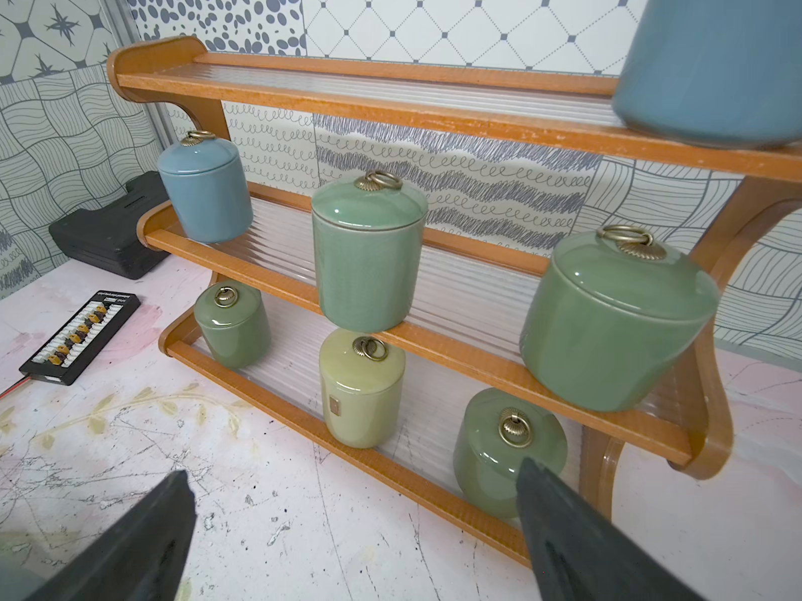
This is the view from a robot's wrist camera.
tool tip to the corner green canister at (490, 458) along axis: 4.4 in
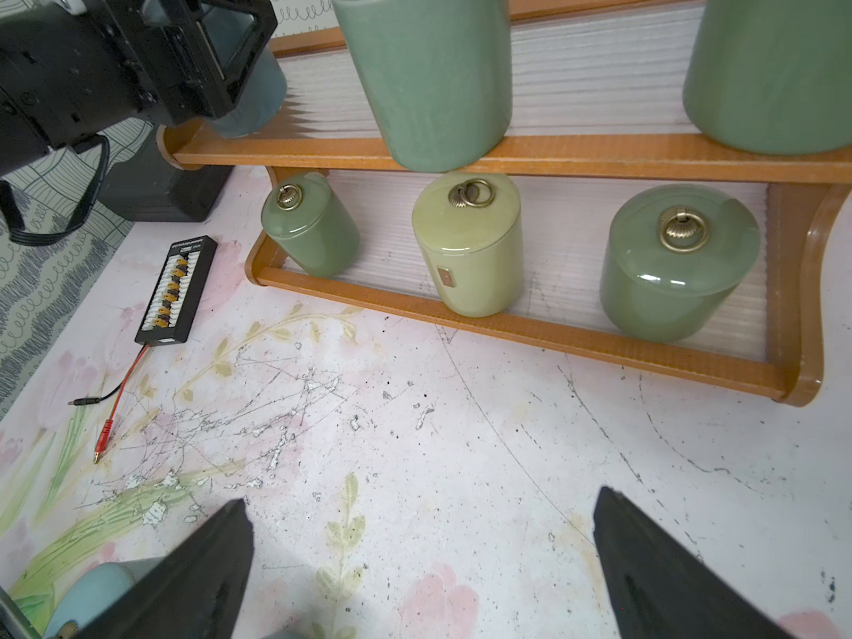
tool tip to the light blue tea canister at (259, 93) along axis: 10.2 in
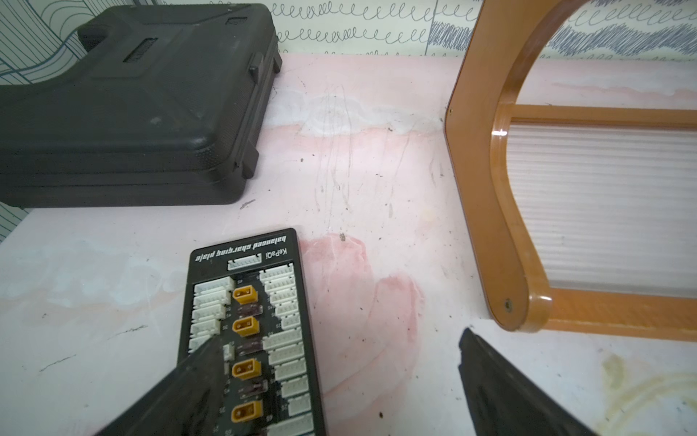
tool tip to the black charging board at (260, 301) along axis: 1.7 in
